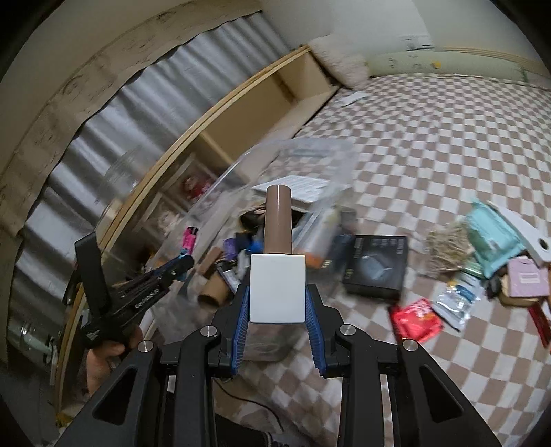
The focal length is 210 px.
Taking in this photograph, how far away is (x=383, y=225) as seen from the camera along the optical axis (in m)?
0.397

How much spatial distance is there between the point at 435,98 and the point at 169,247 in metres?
0.953

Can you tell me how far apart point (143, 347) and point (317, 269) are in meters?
0.278

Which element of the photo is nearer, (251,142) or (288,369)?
(288,369)

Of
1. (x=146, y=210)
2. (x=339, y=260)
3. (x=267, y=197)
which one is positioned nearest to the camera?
(x=267, y=197)

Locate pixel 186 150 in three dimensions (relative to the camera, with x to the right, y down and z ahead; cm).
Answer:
(-30.9, -29.3, 63.1)

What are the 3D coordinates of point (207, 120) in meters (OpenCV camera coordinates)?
(-0.217, -0.363, 0.566)

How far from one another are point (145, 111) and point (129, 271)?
655mm

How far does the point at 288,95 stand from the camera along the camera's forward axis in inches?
40.21

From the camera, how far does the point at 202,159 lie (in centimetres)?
67.2

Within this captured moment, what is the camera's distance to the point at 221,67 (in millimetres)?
792

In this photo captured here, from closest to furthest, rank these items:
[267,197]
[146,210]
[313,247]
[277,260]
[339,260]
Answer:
1. [277,260]
2. [267,197]
3. [313,247]
4. [339,260]
5. [146,210]

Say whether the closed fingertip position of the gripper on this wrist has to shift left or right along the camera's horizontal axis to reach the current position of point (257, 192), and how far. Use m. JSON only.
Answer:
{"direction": "left", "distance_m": 0.036}

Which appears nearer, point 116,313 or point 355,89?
point 116,313

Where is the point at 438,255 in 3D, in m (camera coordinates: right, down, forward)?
(0.259, 0.031, 0.269)

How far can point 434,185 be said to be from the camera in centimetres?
36.5

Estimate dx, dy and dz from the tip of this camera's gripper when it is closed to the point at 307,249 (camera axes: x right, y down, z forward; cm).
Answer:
(4.0, -1.8, 16.0)

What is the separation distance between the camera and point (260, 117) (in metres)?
0.952

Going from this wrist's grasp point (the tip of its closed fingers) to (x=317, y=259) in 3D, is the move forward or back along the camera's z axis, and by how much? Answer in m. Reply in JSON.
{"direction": "forward", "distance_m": 0.165}

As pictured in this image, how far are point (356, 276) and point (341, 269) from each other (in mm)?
56

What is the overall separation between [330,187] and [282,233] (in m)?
0.146

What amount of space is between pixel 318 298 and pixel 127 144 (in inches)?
36.59

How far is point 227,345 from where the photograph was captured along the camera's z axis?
0.073m

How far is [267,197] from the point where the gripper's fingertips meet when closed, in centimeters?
6.4

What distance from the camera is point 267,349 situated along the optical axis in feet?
0.989

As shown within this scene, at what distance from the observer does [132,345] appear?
0.179 meters
